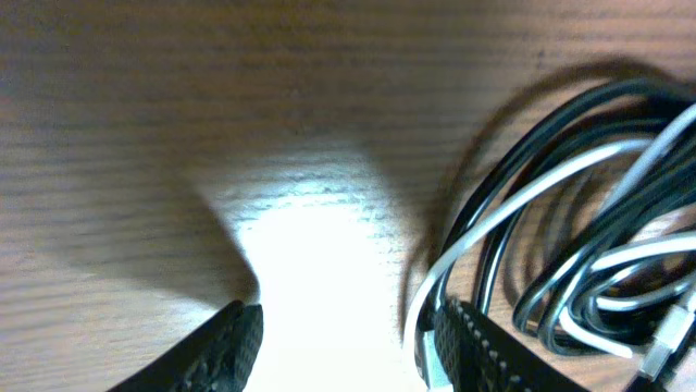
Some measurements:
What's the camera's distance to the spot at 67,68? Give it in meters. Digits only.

0.063

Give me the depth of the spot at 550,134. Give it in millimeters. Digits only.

89

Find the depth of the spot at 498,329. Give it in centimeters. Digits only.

7.6

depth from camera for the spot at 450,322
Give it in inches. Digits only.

3.8

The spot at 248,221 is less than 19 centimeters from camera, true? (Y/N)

Y

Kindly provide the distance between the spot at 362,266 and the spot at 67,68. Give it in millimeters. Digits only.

80

